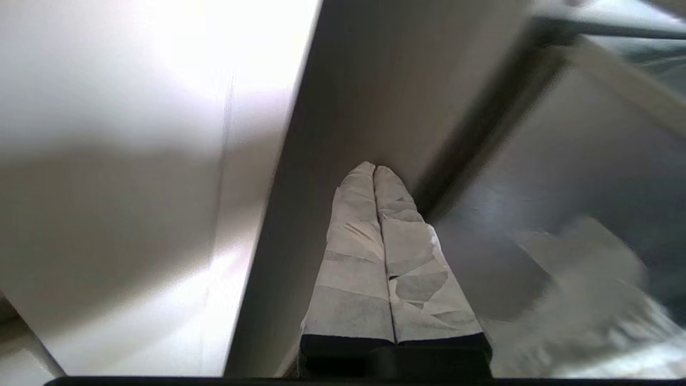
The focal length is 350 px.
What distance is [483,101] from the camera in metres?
0.089

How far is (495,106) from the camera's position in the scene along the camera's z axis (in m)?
0.089
